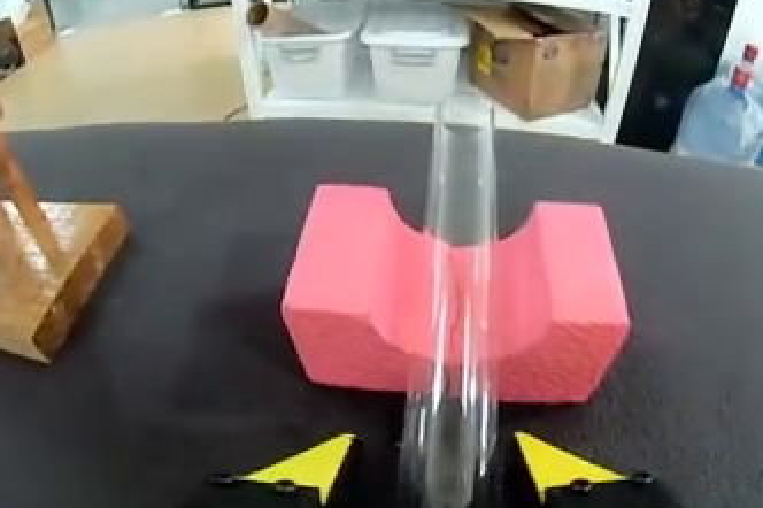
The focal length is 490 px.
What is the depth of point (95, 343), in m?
0.131
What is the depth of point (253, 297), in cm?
15.2
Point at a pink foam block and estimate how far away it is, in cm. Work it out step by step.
Pixel: (357, 304)
Edge pixels: (285, 282), (626, 308)
Span in pixels = sqrt((626 - 285)^2 + (308 - 282)^2) = 342 px
Real span ≈ 7.9 cm
Depth = focal length * real span / span in pixels = 490 * 7.9 / 342 = 11.3 cm
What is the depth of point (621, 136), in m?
1.618
